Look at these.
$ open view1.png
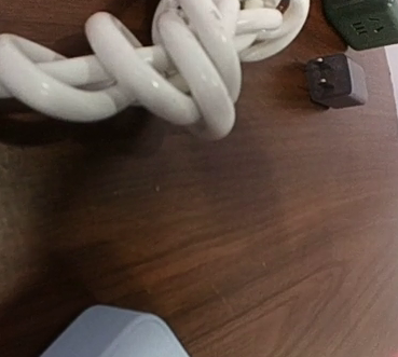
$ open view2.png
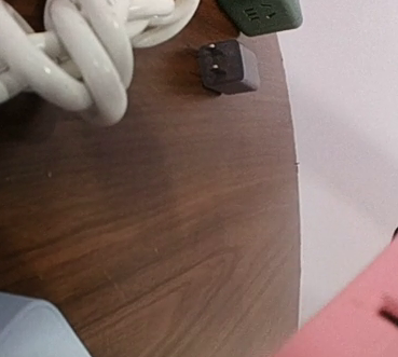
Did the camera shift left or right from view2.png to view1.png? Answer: left
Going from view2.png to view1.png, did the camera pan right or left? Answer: left
